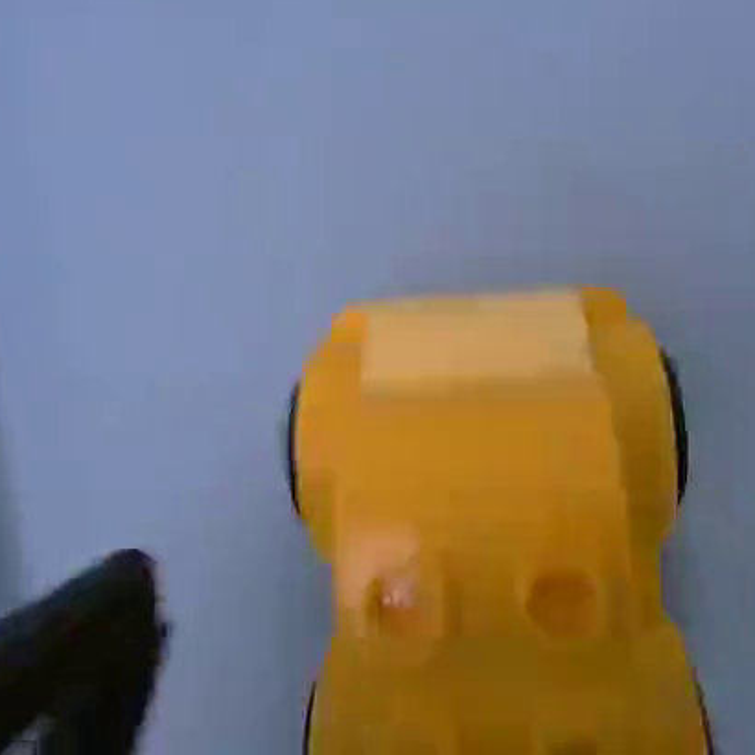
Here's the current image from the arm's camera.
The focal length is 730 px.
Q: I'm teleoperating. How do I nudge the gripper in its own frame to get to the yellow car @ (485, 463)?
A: 0.0cm to the left, 2.3cm up, 0.4cm back
